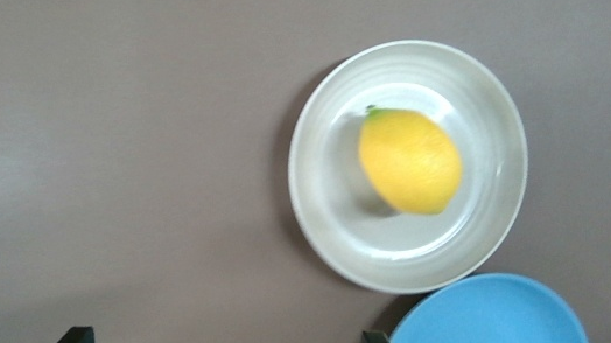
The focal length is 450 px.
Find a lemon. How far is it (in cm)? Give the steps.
Location: (409, 159)
Endpoints: (359, 156), (461, 167)
Size in the image = sqrt((461 - 359)**2 + (167 - 156)**2) = 103 px
True size ~ 7.0 cm
Distance = focal length * true size / size in the image = 450 * 7.0 / 103 = 30.6 cm
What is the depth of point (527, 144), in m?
0.392
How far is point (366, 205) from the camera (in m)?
0.367
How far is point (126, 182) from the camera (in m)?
0.346
